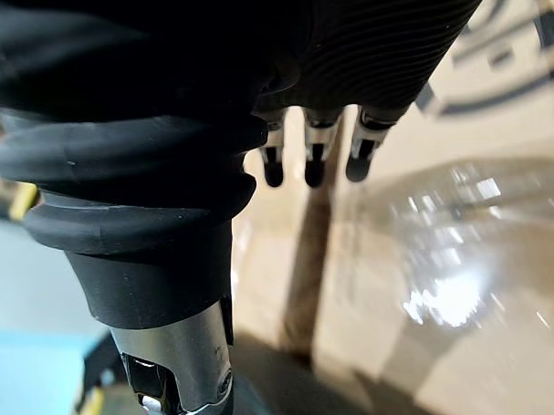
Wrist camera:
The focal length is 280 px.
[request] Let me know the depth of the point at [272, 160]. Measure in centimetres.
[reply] 15.7 cm
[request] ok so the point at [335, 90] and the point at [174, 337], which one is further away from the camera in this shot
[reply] the point at [335, 90]
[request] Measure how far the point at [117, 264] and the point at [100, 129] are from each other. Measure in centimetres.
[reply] 2.9 cm
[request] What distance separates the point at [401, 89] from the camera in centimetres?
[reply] 9.5 cm
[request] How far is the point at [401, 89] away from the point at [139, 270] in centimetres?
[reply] 9.6 cm
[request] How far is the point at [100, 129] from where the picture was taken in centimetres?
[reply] 5.0 cm
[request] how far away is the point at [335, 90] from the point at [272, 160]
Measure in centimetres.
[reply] 6.8 cm
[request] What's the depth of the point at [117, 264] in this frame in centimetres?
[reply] 6.0 cm
